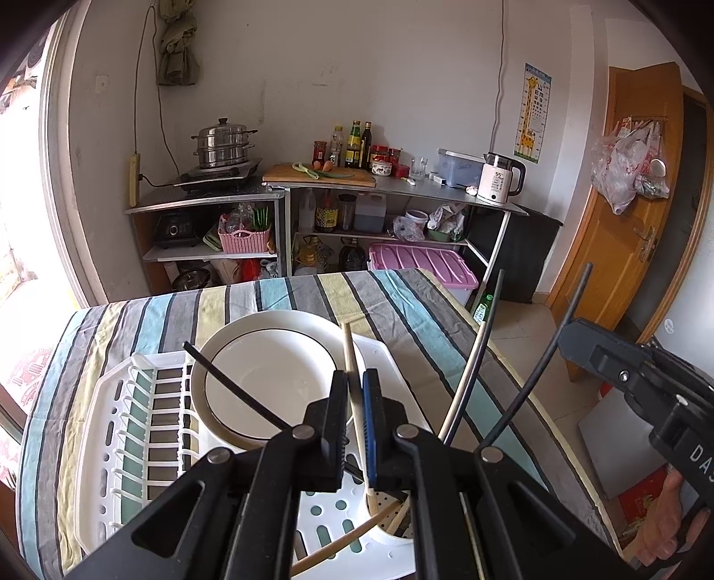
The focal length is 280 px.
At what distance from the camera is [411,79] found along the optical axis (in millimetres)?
1044

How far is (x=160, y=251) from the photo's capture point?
1.06 m

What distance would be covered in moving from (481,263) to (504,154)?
0.74 meters

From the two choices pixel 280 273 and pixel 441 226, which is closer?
pixel 280 273

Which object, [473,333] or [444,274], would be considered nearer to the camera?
[473,333]

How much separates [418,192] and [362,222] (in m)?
0.42

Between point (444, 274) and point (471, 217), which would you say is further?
point (471, 217)

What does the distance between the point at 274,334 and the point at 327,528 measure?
0.623ft

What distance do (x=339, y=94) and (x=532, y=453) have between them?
5.034ft

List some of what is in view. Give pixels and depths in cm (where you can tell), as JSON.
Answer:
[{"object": "kettle", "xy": [498, 179], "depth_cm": 99.6}, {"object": "steamer pot", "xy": [223, 143], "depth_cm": 91.0}, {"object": "white dish rack", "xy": [107, 428]}, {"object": "striped cloth", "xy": [402, 304], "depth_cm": 44.4}, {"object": "light wooden chopstick", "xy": [353, 357]}, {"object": "pink-lidded bin", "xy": [424, 263]}]

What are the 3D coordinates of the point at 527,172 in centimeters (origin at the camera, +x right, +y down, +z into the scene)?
(115.9, -89.3, 139.1)

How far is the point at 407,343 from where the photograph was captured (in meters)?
0.37

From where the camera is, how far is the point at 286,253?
1.14 meters

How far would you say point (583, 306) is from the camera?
1274mm

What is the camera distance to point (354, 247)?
151.2 cm

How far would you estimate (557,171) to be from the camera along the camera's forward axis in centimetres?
134.9

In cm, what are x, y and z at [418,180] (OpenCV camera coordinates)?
(32.6, -62.2, 122.8)

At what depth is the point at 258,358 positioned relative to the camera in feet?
0.83
